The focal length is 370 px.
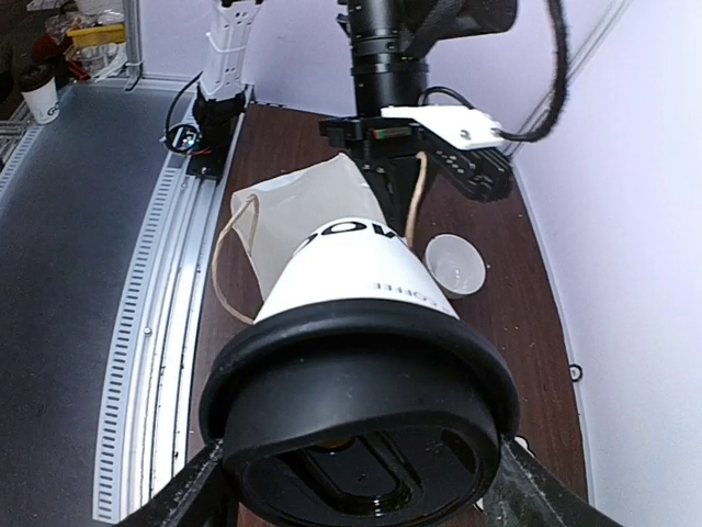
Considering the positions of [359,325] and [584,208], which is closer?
[359,325]

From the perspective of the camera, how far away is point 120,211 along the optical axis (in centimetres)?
54.7

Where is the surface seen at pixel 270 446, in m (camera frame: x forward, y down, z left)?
(0.065, 0.036, 0.017)

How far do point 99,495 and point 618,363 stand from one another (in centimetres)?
88.7

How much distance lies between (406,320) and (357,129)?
7.20 inches

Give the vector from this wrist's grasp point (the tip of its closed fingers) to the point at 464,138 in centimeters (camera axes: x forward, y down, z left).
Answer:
(10.7, -12.4, -6.0)

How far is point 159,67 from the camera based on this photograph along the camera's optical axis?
71.2 centimetres

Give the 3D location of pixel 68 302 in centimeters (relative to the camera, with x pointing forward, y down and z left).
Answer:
(44.7, 6.3, 43.8)

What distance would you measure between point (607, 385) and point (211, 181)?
2.817 ft

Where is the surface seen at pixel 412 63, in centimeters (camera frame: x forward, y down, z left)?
(23.2, -13.7, -3.9)

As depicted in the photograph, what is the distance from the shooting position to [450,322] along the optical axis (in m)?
0.080

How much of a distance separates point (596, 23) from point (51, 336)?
123.5 cm

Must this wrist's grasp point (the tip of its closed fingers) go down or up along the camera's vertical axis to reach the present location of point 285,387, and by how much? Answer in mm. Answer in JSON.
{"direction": "up", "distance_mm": 29}

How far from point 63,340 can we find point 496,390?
0.578 meters

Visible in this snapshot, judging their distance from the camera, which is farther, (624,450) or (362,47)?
(624,450)

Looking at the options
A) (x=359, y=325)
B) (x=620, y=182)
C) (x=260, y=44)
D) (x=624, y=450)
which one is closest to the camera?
(x=359, y=325)

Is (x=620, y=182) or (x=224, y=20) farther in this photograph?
(x=620, y=182)

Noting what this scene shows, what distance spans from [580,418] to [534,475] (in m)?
0.746

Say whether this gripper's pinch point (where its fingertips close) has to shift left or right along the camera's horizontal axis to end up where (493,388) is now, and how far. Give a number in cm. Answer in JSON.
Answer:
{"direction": "right", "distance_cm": 3.2}

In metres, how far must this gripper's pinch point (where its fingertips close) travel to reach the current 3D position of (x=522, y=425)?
0.609

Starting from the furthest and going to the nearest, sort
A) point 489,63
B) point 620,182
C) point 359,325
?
1. point 489,63
2. point 620,182
3. point 359,325

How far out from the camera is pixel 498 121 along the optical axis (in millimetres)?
922

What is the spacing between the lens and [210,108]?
552 mm

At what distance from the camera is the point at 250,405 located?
74 millimetres

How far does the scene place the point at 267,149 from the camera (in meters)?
0.713

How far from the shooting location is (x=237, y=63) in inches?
19.47

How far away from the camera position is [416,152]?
25.3 cm
